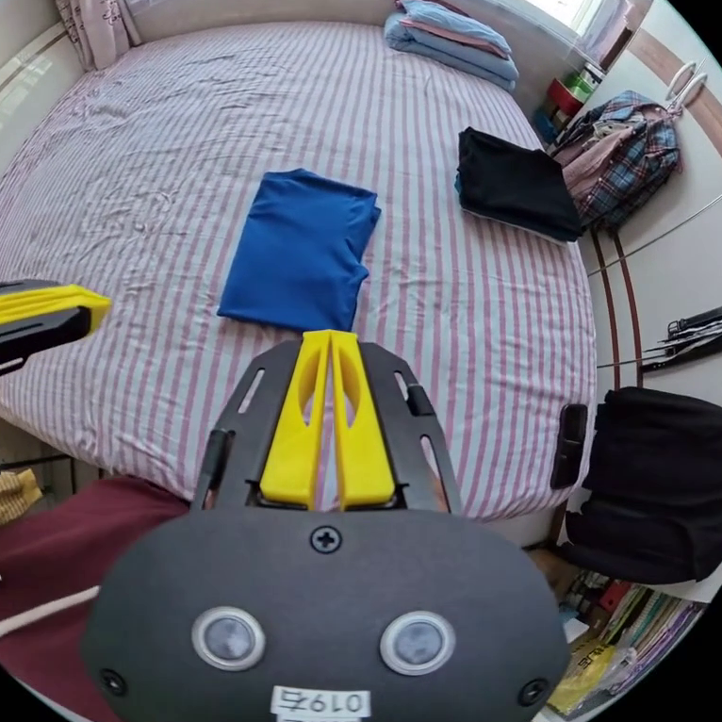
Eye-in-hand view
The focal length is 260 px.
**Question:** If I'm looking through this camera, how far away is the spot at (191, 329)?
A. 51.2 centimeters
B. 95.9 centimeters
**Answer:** A. 51.2 centimeters

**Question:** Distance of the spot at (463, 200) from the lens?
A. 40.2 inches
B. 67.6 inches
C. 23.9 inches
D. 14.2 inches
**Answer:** C. 23.9 inches

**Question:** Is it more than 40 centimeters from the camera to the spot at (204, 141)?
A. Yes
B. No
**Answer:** A. Yes

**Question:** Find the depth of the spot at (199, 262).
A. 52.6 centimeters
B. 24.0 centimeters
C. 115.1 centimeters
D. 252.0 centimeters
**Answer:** A. 52.6 centimeters

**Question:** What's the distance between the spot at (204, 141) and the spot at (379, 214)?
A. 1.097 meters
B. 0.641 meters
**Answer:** B. 0.641 meters

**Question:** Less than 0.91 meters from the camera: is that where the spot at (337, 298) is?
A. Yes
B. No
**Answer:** A. Yes

